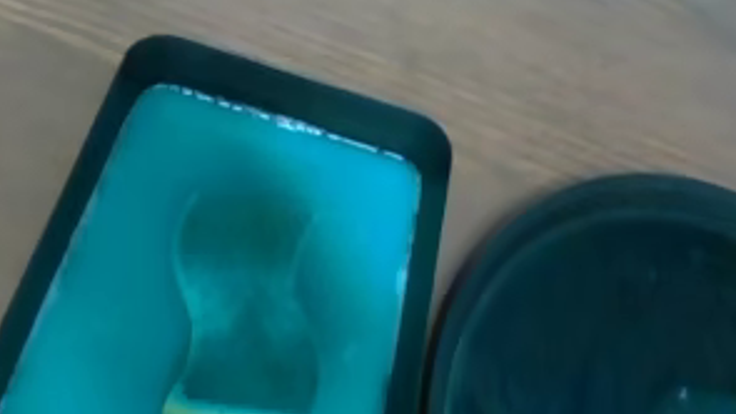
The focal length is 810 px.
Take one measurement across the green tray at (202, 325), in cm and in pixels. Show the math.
Actual size: about 20.6 cm
Endpoints: (20, 282), (418, 376)
Size in the image = sqrt((418 - 20)^2 + (376 - 282)^2) = 409 px
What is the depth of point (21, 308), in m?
0.392
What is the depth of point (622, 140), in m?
0.562
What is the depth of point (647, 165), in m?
0.556
